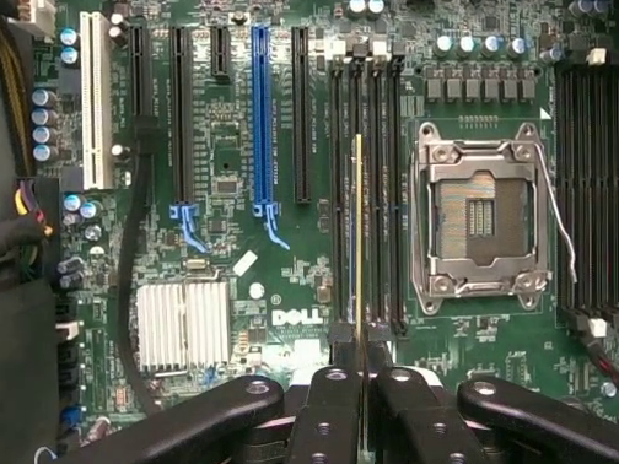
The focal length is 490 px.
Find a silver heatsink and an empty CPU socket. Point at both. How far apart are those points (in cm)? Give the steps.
Silver heatsink: at (181, 322), depth ≈ 24.5 cm
Empty CPU socket: at (478, 209), depth ≈ 26.0 cm
Offset in the image plane ≈ 16.6 cm
Depth offset = 26.0 - 24.5 = 1.5 cm
Total distance = sqrt(offset in the image plane^2 + depth offset^2) = sqrt(16.6^2 + 1.5^2) = 16.7 cm
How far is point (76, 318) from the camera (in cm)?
24.7
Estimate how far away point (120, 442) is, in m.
0.08
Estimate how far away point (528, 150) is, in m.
0.26
